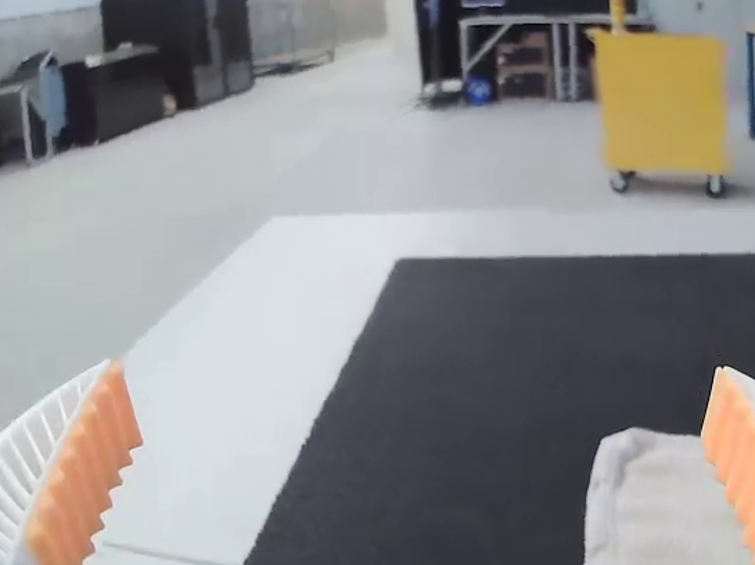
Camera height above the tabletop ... 312 millimeters.
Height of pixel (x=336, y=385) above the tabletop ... 0 millimeters.
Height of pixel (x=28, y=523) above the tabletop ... 254 millimeters.
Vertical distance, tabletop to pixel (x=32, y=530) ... 254 millimeters.
